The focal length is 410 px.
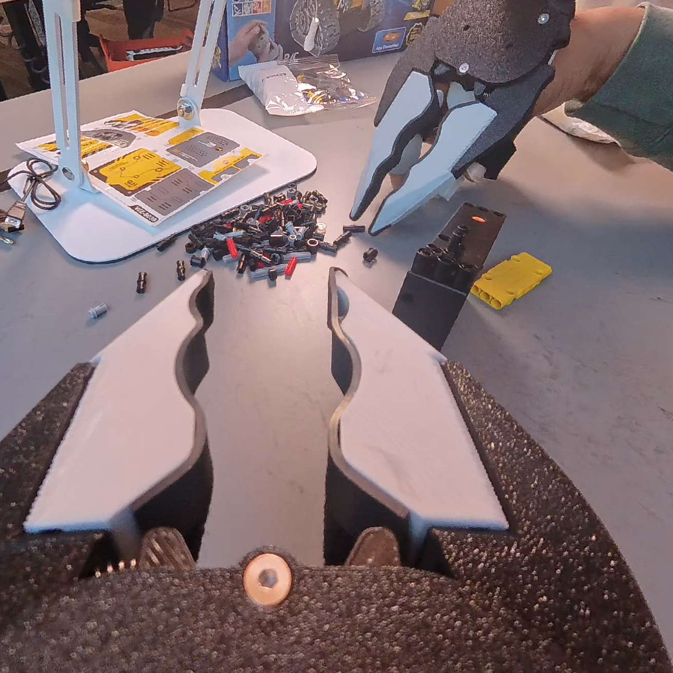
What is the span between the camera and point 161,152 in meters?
0.324

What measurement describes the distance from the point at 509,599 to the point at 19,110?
54.7cm

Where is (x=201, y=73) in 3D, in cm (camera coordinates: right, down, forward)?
(-12.1, -23.2, 33.7)

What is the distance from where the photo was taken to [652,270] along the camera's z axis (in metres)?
0.317

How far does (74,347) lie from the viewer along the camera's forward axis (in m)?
0.208

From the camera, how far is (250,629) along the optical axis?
0.048 metres

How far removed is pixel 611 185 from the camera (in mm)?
392

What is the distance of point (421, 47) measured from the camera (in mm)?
276

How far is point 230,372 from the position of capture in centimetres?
21.4

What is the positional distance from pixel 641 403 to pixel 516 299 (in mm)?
82

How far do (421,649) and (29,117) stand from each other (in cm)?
52.3

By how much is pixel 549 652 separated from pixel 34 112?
0.542 metres

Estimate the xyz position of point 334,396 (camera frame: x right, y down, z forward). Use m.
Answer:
(-0.004, 0.030, 0.214)

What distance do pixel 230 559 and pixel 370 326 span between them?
0.114 metres

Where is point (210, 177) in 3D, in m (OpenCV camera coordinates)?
(-0.105, -0.129, 0.314)

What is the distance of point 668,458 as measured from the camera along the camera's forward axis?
0.720 ft

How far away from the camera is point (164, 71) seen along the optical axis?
0.478m
